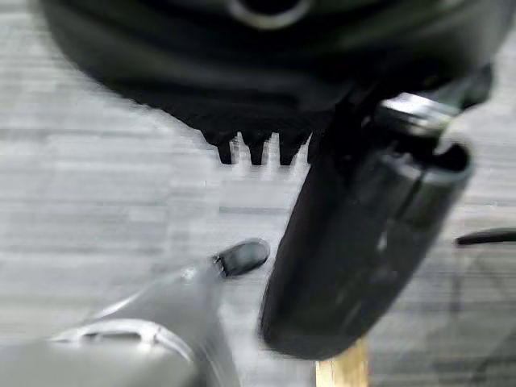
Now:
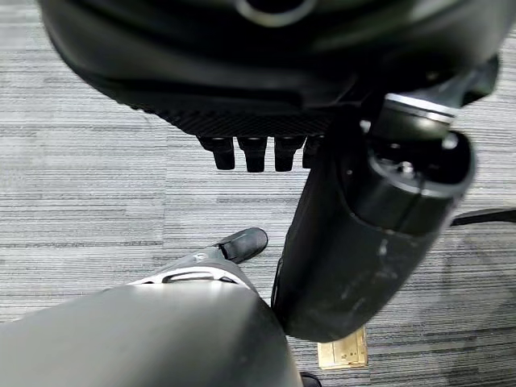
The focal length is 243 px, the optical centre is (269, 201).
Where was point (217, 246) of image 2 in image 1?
[216, 257]
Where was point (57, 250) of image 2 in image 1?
[57, 255]
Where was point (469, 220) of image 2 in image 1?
[480, 240]
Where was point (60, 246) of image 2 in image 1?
[60, 251]
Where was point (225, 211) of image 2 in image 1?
[228, 221]
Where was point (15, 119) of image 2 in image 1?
[27, 123]
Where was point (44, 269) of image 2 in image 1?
[43, 273]
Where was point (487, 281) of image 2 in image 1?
[499, 306]
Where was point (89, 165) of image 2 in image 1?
[95, 171]
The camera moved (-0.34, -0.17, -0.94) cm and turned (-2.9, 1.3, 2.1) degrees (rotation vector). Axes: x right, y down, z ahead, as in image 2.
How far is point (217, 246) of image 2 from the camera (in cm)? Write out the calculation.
Match in image 1: (216, 257)
Lens distortion: small
Without the rotation = (216, 257) rotated by (2.9, -1.3, -2.1) degrees = (213, 246)
Parallax in x = 213 - 217 = -4 px, too small to triangulate
Estimated depth ≈ 55.2 cm
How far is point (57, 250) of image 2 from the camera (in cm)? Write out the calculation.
Match in image 1: (57, 255)
Lens distortion: small
Without the rotation = (57, 255) rotated by (2.9, -1.3, -2.1) degrees = (51, 251)
Parallax in x = 51 - 57 = -6 px, too small to triangulate
Estimated depth ≈ 55.6 cm
